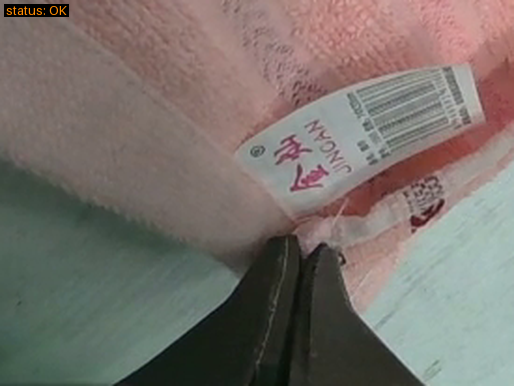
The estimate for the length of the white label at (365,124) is 4.7 centimeters.
